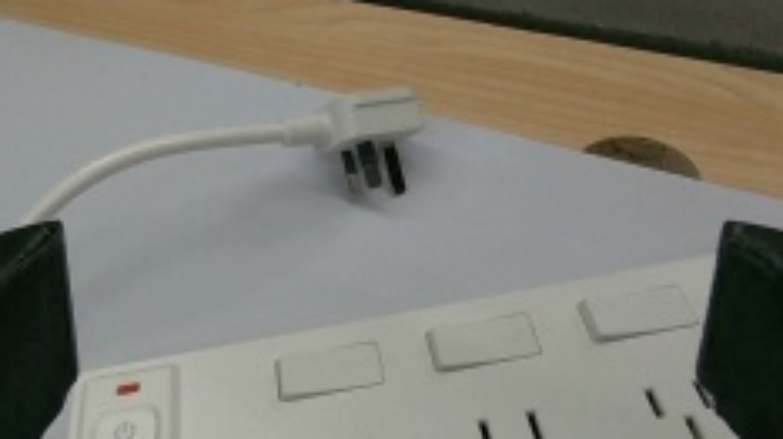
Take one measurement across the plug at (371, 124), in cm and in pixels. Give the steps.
Actual size: about 3.4 cm
Opposite edges: (371, 92), (371, 185)
Size in the image = 185 - 92 = 93 px
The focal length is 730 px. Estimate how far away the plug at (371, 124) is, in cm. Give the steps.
Distance from the camera = focal length * actual size / size in the image = 730 * 3.4 / 93 = 26.7 cm
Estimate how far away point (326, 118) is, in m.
0.266
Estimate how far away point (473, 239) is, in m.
0.261
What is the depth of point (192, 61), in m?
0.360
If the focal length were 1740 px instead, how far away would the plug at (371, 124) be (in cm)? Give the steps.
Distance from the camera = focal length * actual size / size in the image = 1740 * 3.4 / 93 = 63.6 cm
